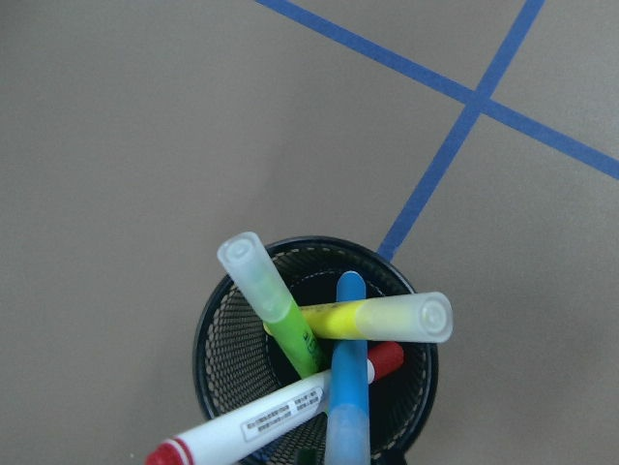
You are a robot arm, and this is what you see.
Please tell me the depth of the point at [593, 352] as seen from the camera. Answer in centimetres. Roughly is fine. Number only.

23

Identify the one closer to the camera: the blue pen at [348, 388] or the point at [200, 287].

blue pen at [348, 388]

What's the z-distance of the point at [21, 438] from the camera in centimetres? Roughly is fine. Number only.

27

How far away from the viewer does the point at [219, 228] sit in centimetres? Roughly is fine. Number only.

27

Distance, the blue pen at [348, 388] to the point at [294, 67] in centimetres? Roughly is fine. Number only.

20

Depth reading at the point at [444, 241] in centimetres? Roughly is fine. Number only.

25

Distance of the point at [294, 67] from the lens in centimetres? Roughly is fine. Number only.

29

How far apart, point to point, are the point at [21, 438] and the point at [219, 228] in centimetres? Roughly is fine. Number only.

17

